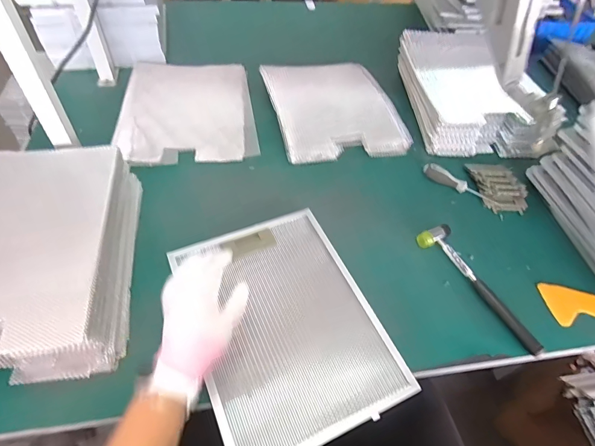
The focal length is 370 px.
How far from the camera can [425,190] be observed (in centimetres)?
74.2

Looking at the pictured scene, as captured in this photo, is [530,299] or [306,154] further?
[306,154]

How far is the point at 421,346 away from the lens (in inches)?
25.20

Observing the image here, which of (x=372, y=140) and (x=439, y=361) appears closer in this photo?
(x=439, y=361)

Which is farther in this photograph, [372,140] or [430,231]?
[372,140]

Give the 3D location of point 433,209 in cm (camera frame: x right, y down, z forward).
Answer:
(26.4, -2.6, 71.9)

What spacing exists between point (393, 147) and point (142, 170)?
1.661 ft

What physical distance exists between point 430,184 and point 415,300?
24.0 centimetres

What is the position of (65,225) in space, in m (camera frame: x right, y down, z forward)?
(-0.390, 0.003, 0.626)

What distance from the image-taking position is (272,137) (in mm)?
785

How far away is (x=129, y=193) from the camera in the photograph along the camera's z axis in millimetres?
641

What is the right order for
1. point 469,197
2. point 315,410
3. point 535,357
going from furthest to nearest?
1. point 469,197
2. point 535,357
3. point 315,410

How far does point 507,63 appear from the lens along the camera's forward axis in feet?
1.107

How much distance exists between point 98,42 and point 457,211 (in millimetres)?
828

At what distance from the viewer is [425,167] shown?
75.0cm

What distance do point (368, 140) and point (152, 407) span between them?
2.032 feet

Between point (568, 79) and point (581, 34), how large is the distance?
260 millimetres

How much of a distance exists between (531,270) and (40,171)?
2.749 ft

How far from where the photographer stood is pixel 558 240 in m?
0.682

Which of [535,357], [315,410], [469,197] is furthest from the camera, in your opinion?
[469,197]

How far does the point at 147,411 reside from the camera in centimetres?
37.3

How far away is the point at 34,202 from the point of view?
23.46 inches

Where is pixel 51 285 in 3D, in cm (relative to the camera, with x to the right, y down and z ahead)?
(-40.0, 10.1, 60.5)
